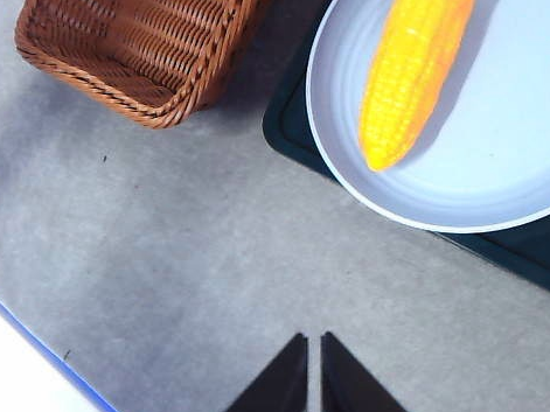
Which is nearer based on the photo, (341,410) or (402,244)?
(341,410)

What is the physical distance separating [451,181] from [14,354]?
1.200 feet

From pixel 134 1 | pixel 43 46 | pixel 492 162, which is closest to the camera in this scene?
pixel 492 162

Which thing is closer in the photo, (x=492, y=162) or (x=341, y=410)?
(x=341, y=410)

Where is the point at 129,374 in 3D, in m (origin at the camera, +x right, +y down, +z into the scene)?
(-0.105, 0.122, 0.388)

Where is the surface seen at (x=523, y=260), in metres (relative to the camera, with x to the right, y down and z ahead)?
(0.140, 0.031, 0.287)

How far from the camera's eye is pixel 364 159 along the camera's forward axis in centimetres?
33.4

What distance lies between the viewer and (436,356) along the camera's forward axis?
0.300 meters

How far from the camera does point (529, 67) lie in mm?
309

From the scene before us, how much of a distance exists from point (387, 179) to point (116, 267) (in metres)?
0.221

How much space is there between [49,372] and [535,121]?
0.390m

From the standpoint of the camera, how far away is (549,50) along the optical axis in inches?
12.00

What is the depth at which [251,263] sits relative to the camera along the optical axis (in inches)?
14.38

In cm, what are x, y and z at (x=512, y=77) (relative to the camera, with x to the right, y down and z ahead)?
(14.3, -7.8, 31.2)

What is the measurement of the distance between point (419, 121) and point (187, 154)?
0.184 meters

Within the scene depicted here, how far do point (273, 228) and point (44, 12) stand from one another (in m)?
0.257

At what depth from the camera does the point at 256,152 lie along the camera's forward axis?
0.384 m

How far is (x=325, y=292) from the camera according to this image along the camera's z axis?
0.338 metres

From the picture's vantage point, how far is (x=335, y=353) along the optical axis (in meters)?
0.105

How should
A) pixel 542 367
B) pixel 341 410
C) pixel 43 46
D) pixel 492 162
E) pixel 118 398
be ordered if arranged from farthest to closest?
pixel 43 46 → pixel 118 398 → pixel 492 162 → pixel 542 367 → pixel 341 410

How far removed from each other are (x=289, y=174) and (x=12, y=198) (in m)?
0.265

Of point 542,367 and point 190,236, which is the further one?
point 190,236

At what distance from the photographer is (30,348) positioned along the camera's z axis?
17.05 inches
